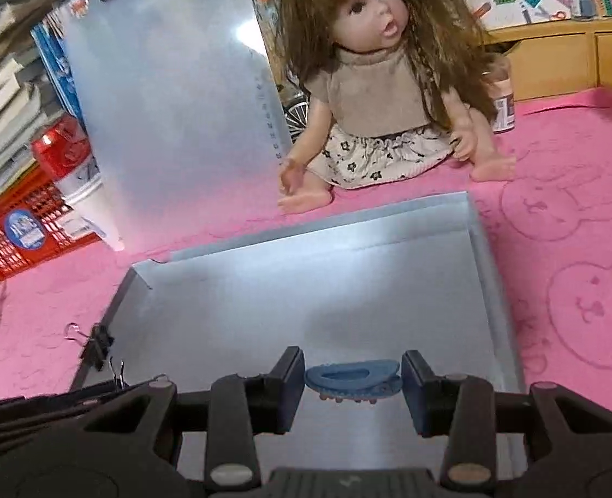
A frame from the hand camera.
Tell me the distance from the viewpoint to the spot at pixel 556,144. Answer in centimeters. Return JSON. Answer: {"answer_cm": 31.3}
How far into the scene is the spot at pixel 344,312, counting from the camera, in centimeters? Return JSON. Answer: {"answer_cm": 26.1}
Say how far the spot at pixel 124,287 is from the spot at pixel 209,228. Answer in centimeters. Return JSON. Answer: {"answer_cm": 11.4}
